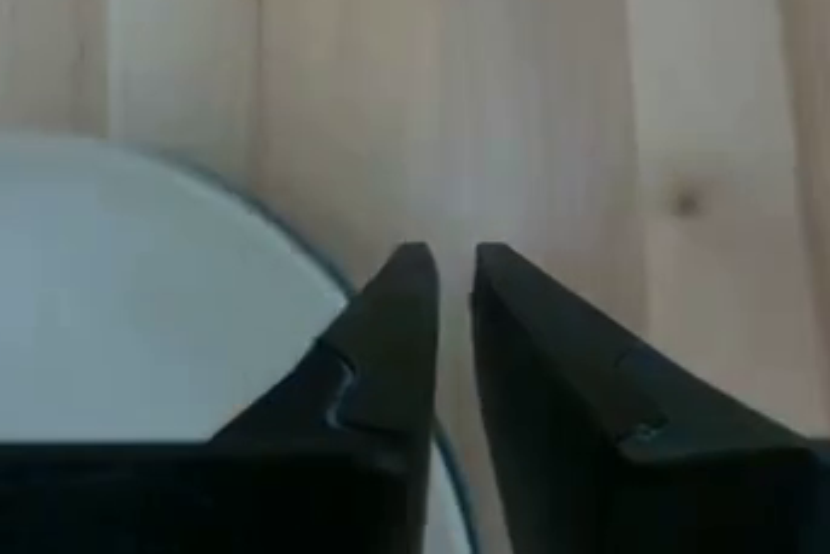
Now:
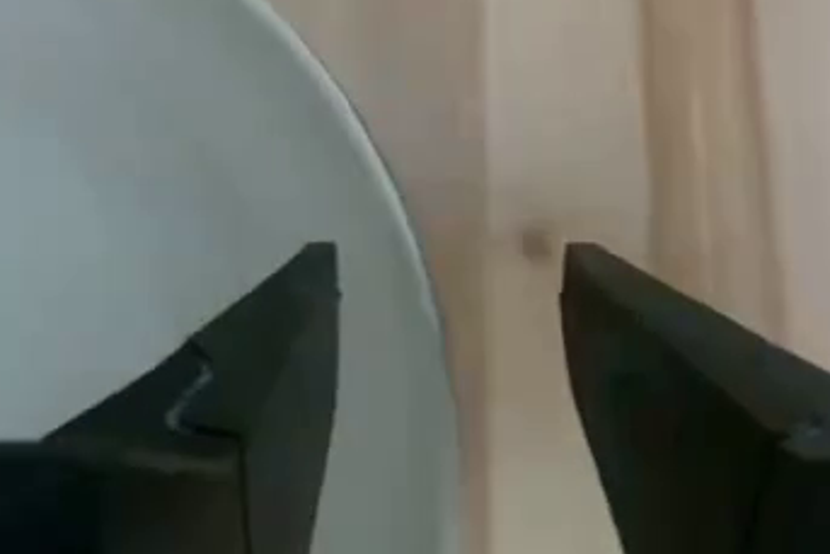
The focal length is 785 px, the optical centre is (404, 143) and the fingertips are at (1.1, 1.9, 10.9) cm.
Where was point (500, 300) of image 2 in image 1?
[655, 262]
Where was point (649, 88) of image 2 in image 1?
[791, 57]
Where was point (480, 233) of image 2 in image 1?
[634, 206]
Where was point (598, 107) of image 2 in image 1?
[744, 81]
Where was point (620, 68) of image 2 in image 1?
[761, 39]
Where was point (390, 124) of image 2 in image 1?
[550, 124]
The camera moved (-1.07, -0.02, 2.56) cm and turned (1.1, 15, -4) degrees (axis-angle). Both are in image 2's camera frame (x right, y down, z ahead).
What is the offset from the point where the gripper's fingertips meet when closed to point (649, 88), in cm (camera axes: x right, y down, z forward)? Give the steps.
Match in image 1: (791, 57)
Lens distortion: small
Corrected for the turn = (791, 57) rotated by (-1.1, -15, 4) degrees = (564, 97)
Parallax in x = 564 - 649 = -85 px
Pixels from centre = 564 - 404 = 160 px
Depth = (focal length * move right - pixels from centre * move ahead) / parallax = (785 * (-1.07) - 160 * 2.56) / (-85) = (-839.95 - 409.6) / (-85) = -1249.55 / (-85) = 14.7 cm
Right of the camera = (x - centre x) * depth / focal length = (649 - 404) * 14.7 / 785 = 4.6 cm
Down from the camera = (y - centre y) * depth / focal length = (88 - 143) * 14.7 / 785 = -1.0 cm
From the fingertips = (right, down, depth) - fingertips = (4.6, -1.0, 14.7) - (1.1, 1.9, 10.9) = (3.5, -2.9, 3.8) cm
Between the fingers? no
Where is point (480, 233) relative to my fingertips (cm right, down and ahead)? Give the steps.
Match in image 1: (634, 206)
Lens distortion: small
Corrected for the turn = (634, 206) rotated by (-1.1, -15, 4) degrees = (417, 227)
Parallax in x = 417 - 480 = -63 px
Pixels from centre = 417 - 404 = 13 px
Depth = (focal length * move right - pixels from centre * move ahead) / parallax = (785 * (-1.07) - 13 * 2.56) / (-63) = (-839.95 - 33.28) / (-63) = -873.23 / (-63) = 13.9 cm
Right of the camera = (x - centre x) * depth / focal length = (480 - 404) * 13.9 / 785 = 1.3 cm
Down from the camera = (y - centre y) * depth / focal length = (233 - 143) * 13.9 / 785 = 1.6 cm
From the fingertips = (right, down, depth) - fingertips = (1.3, 1.6, 13.9) - (1.1, 1.9, 10.9) = (0.2, -0.3, 3.0) cm
Between the fingers? no
